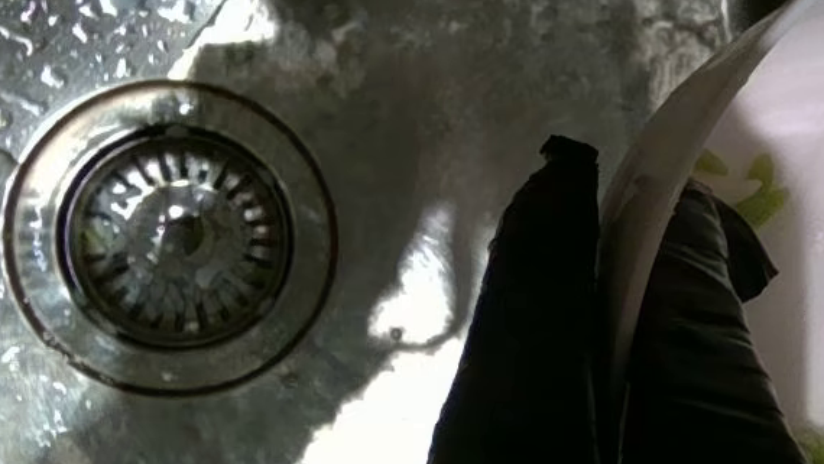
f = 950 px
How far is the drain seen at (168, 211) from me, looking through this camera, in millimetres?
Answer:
353 millimetres
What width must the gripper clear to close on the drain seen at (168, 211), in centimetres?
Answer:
11.9 centimetres
